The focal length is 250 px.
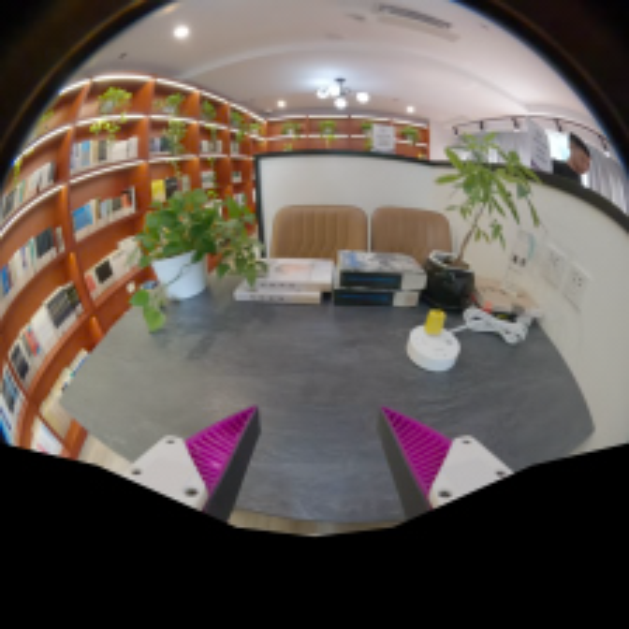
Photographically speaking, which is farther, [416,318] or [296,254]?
[296,254]

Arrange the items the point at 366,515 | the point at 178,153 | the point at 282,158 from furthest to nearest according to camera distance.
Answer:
1. the point at 178,153
2. the point at 282,158
3. the point at 366,515

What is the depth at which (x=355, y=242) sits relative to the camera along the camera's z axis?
1005 mm

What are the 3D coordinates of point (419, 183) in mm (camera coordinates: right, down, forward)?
(678, -840, 1324)

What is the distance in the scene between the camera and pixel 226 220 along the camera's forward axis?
54.6cm

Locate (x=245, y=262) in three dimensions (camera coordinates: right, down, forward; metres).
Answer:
(-0.171, -0.126, 0.582)

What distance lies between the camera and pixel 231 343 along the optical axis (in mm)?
456

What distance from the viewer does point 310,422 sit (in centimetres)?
31.5

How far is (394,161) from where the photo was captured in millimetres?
1272

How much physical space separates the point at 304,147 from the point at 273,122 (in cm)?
86.4

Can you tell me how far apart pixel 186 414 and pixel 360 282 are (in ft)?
1.423

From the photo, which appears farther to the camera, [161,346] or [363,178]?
[363,178]

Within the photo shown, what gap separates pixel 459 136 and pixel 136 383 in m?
4.994

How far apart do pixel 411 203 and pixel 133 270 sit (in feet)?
7.041

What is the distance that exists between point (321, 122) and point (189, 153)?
2.915 m

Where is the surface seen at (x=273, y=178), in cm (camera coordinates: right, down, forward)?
(-26.8, -88.1, 141.1)

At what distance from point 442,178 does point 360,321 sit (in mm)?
452

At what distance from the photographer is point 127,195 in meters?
1.335

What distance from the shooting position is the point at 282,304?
22.60 inches

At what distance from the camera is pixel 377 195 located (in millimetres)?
1409

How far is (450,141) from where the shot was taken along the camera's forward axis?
122.15 inches

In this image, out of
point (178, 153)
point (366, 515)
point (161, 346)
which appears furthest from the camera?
point (178, 153)

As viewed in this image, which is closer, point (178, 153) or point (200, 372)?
point (200, 372)
